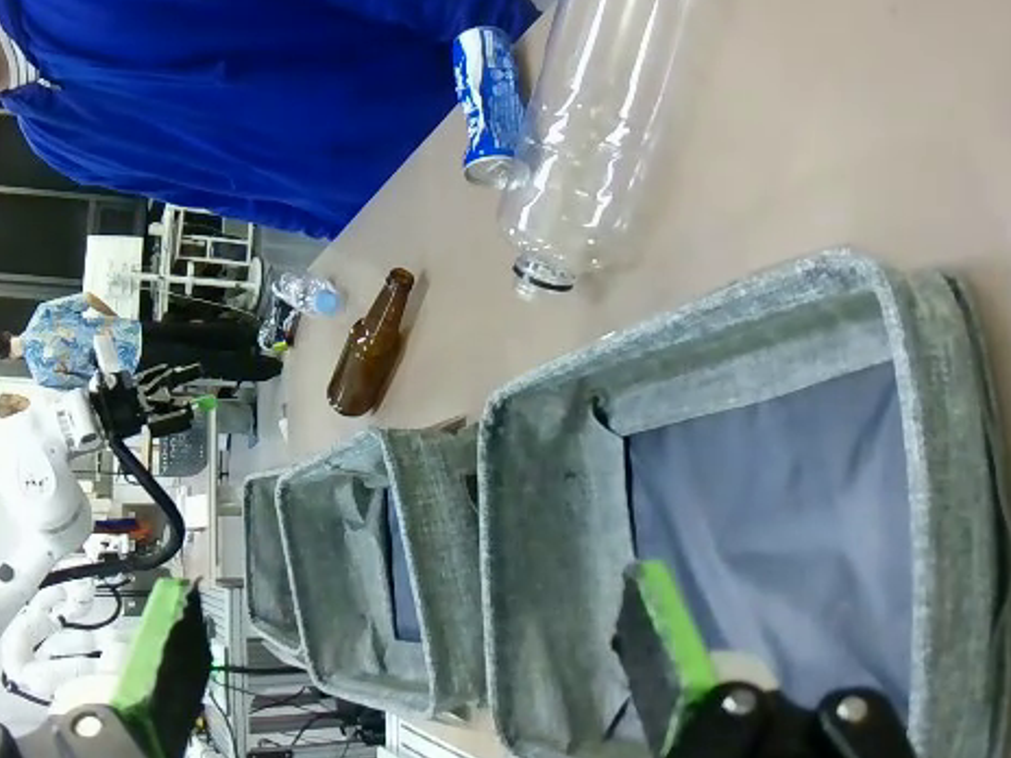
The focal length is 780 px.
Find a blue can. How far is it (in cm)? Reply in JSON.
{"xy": [486, 68], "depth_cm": 58.5}
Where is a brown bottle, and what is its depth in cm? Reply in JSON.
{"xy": [369, 356], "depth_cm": 81.3}
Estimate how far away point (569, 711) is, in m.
0.440
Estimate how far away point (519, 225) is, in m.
0.603
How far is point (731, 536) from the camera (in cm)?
37.7
